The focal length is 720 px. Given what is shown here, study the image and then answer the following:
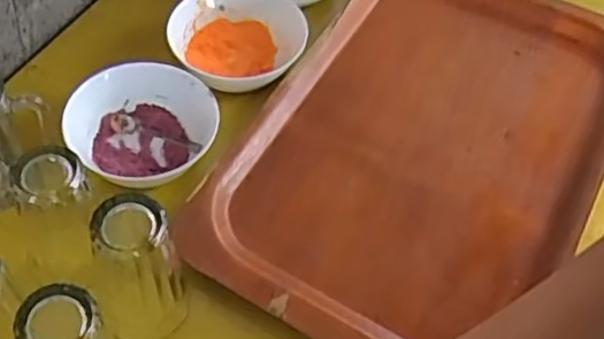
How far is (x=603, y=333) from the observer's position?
0.39m

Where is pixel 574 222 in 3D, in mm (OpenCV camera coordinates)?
(242, 46, 704)

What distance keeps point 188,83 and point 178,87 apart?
0.043 ft

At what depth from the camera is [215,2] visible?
80.0 centimetres

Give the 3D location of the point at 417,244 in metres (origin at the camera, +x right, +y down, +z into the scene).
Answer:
(0.100, 0.066, 0.675)

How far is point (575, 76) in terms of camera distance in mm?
810

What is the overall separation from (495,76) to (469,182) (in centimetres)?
15.1

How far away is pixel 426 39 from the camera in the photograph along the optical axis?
0.82m

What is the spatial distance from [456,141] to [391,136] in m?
0.06

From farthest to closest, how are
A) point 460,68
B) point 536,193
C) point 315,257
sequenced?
point 460,68, point 536,193, point 315,257

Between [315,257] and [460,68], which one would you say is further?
[460,68]

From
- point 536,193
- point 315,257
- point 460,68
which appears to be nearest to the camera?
point 315,257

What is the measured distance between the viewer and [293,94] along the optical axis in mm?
741

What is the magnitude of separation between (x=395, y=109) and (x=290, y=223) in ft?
0.58

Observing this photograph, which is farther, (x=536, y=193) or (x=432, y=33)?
(x=432, y=33)

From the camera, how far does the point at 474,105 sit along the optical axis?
2.561ft

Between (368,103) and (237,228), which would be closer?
(237,228)

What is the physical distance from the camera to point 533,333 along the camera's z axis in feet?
1.26

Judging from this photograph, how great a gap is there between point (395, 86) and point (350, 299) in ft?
0.82

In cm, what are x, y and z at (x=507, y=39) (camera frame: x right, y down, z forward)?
(22.4, -14.5, 83.9)

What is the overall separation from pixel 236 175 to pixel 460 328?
9.12 inches

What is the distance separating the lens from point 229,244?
63.8cm

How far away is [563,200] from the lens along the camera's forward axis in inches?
28.17
